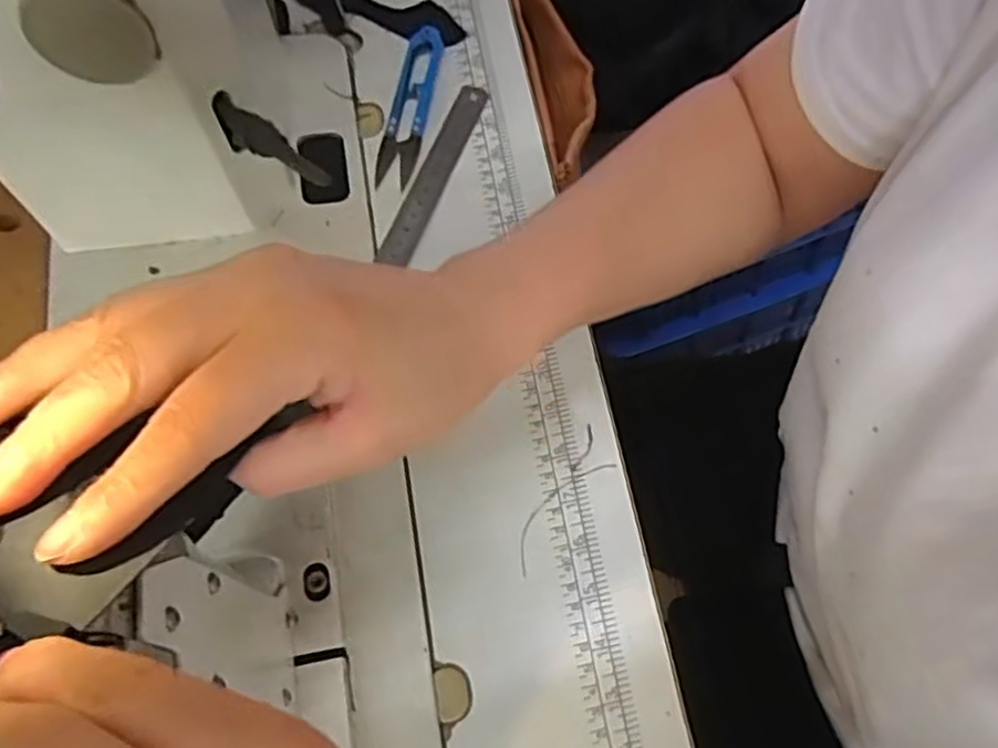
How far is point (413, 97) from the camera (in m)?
0.458
